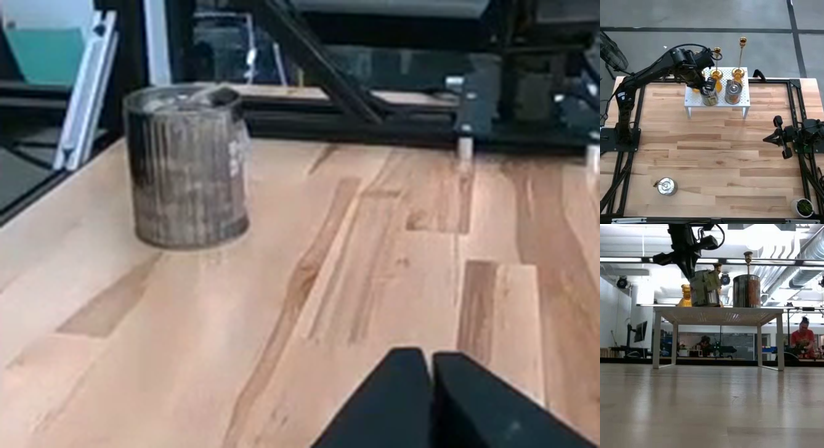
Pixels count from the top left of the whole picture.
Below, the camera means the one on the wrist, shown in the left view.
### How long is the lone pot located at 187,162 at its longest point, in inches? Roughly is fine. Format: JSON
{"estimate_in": 4}

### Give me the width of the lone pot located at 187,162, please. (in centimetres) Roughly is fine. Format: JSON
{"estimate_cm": 7}

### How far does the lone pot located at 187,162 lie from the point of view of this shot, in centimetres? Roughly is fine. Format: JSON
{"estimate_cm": 54}

